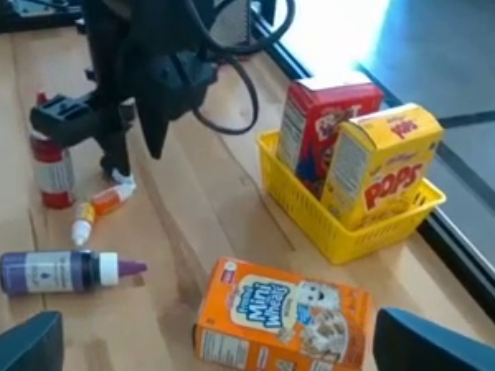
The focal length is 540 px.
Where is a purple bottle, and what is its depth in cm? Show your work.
Pixel: (40, 272)
Opposite edges: (0, 274), (145, 267)
Span in the image = sqrt((145 - 0)^2 + (274 - 267)^2) = 145 px
Physical span: about 11.8 cm
Distance from the camera = focal length * physical span / span in the image = 540 * 11.8 / 145 = 43.9 cm
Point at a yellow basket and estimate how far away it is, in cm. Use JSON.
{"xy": [344, 244], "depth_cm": 46.2}
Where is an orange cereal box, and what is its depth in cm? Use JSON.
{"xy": [281, 327], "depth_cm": 38.9}
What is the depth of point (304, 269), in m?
0.49
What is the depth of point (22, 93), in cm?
67.8
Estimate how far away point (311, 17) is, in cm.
282.1
